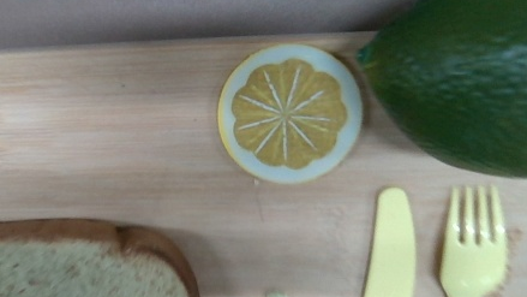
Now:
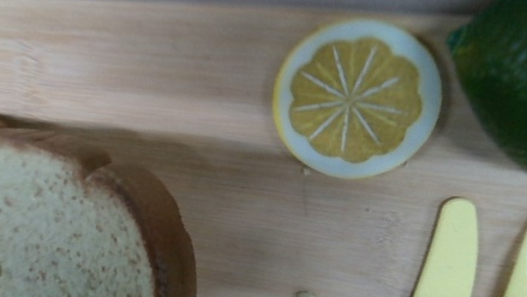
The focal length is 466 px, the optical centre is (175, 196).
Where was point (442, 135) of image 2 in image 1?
[367, 134]
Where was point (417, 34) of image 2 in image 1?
[332, 51]
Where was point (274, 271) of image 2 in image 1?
[241, 276]
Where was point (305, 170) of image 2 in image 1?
[256, 181]
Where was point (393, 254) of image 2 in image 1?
[343, 244]
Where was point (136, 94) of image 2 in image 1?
[92, 132]
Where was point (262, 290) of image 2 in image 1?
[233, 295]
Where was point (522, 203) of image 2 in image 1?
[442, 184]
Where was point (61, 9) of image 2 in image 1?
[11, 62]
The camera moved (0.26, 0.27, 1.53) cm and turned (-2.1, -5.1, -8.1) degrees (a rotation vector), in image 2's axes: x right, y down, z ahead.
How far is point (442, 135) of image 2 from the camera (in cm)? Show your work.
Same point in image 1: (367, 134)
Lens distortion: small
With the camera's turn undone = (367, 134) rotated by (2.1, 5.1, 8.1) degrees = (427, 146)
Shift in x = 427 - 442 = -15 px
Pixels from centre = 427 - 175 = 252 px
Depth = (focal length · move right - pixels from centre · move ahead) / shift = (466 · 0.26 - 252 · 1.53) / (-15) = (121.16 - 385.56) / (-15) = -264.4 / (-15) = 17.6 cm
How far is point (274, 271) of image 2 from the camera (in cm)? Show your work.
Same point in image 1: (241, 276)
Lens distortion: small
With the camera's turn undone = (241, 276) rotated by (2.1, 5.1, 8.1) degrees = (272, 271)
Shift in x = 272 - 274 = -2 px, too small to triangulate
Depth ≈ 21.4 cm
